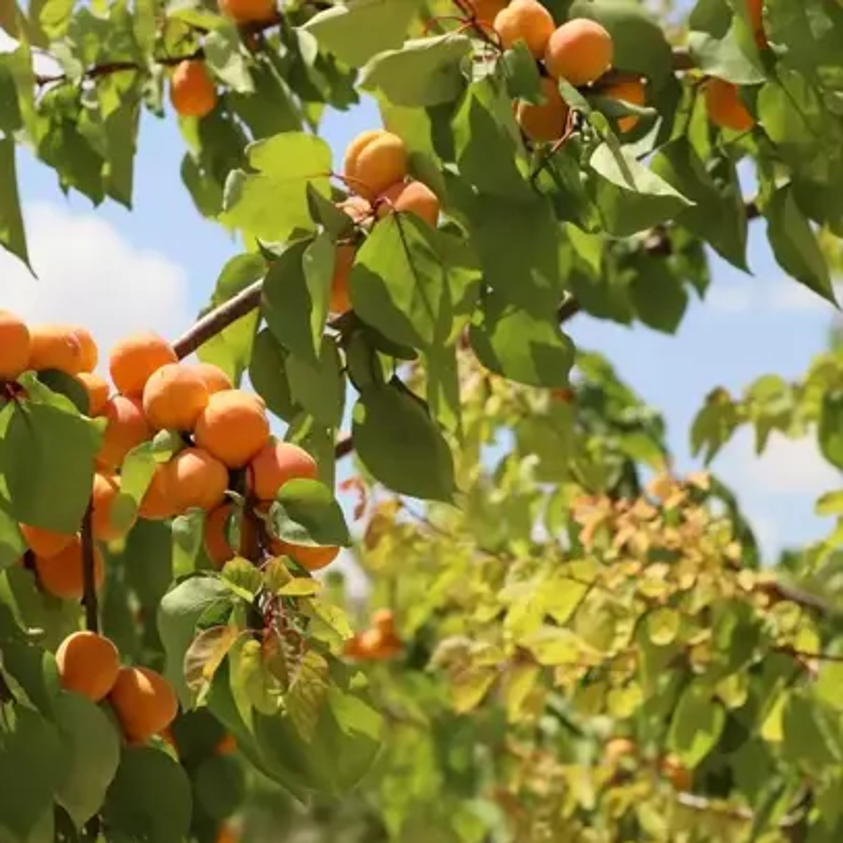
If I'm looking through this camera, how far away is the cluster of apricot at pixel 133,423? 4.1 feet.
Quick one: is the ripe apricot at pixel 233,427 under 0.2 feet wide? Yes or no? Yes.
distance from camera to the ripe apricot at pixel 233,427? 3.9 feet.
